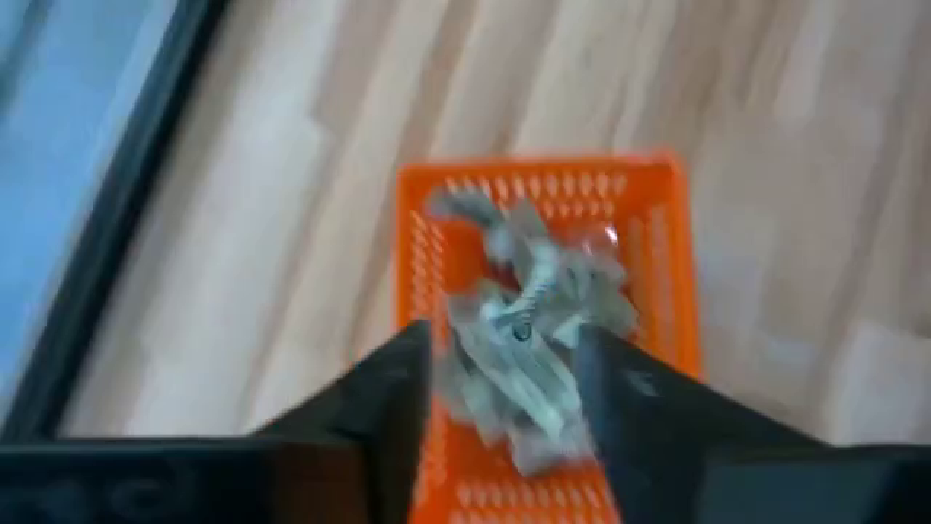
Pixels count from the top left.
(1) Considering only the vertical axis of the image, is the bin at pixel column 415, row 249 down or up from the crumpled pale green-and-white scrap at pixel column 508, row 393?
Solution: up
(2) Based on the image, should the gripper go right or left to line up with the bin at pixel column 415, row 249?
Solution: left
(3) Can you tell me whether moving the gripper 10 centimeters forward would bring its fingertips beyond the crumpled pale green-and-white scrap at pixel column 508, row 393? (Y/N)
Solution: Y
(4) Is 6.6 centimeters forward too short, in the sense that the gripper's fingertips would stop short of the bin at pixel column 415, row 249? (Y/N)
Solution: Y
